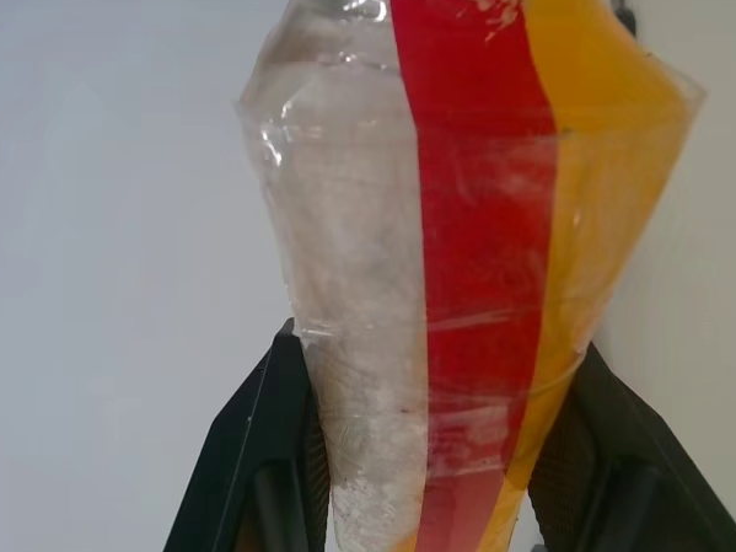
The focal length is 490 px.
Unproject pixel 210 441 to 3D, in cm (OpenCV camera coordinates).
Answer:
(-2.1, 2.2, 6.4)

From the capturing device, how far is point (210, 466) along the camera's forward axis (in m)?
0.062

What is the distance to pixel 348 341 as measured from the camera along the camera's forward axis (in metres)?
0.066

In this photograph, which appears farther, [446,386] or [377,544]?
[377,544]

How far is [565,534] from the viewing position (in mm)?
68

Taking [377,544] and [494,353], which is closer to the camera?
[494,353]

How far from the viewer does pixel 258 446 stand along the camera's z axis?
6.2 cm

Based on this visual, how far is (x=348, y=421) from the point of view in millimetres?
71

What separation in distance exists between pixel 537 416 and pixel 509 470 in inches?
0.43

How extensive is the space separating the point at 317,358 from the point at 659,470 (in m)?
0.047

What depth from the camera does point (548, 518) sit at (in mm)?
73

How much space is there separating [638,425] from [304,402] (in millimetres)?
45

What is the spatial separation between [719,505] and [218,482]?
63 millimetres

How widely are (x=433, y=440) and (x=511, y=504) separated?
0.022 metres

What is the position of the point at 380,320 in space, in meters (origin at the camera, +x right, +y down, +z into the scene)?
(0.002, 0.006, 0.064)

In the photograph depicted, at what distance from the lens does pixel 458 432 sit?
65 mm

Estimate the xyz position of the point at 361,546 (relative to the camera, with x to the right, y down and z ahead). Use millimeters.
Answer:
(-1, 51, 90)

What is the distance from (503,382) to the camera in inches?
2.39

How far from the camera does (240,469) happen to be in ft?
0.199
